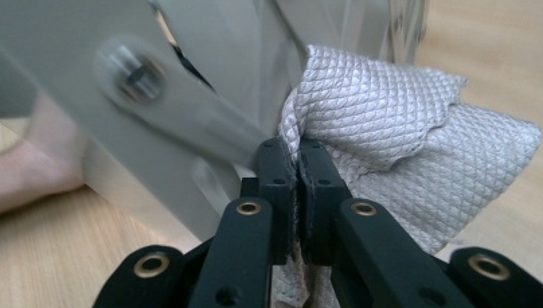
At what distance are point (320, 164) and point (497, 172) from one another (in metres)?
0.066

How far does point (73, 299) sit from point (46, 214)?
0.088 meters

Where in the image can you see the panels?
(304, 26)

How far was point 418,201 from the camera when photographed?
0.112m

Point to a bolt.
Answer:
(132,75)

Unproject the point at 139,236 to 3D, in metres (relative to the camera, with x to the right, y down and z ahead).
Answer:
(-0.097, 0.060, 0.210)

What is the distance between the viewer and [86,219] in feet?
0.750

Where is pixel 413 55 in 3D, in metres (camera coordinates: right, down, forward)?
(0.124, -0.086, 0.257)

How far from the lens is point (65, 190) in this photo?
23.0 cm

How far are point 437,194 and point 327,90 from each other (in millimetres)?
56

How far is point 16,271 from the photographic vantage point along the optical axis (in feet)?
0.698

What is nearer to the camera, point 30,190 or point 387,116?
point 387,116

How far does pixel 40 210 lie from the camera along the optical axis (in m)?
0.243

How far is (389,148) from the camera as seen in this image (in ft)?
0.351

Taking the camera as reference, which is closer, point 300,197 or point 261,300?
point 261,300

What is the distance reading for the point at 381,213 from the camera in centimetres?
7.0

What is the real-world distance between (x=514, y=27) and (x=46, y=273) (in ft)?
1.408

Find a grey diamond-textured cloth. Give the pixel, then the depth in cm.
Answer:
(397, 127), 10.7 cm

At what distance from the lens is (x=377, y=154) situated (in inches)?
4.32

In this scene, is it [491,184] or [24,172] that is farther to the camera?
[24,172]
